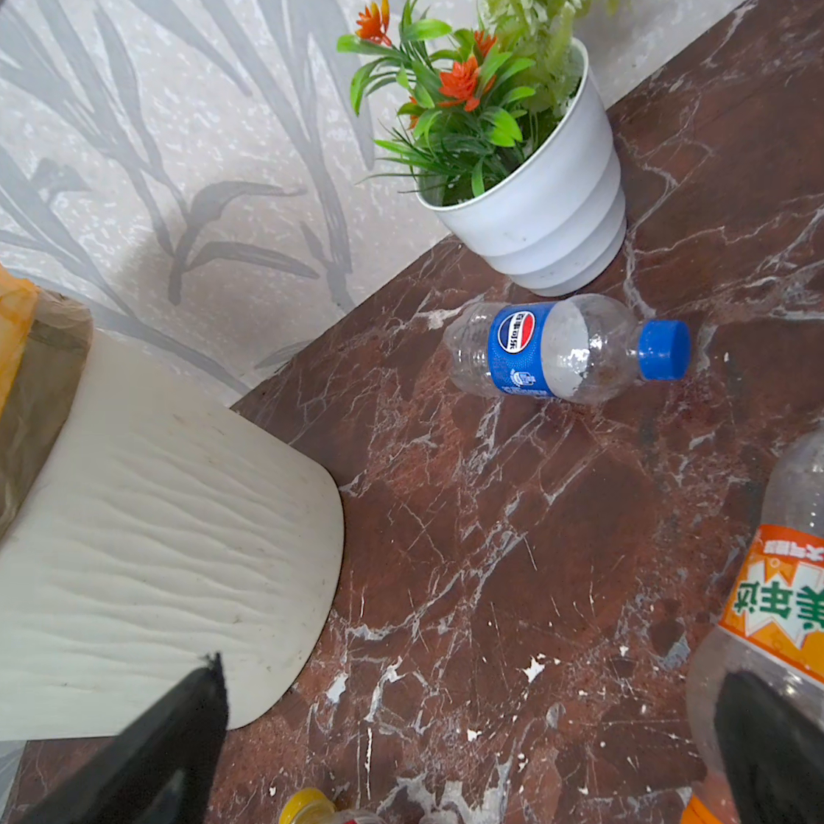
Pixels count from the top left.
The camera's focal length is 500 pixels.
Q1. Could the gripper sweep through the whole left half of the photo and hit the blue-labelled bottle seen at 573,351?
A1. no

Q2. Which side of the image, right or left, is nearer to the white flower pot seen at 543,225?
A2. right

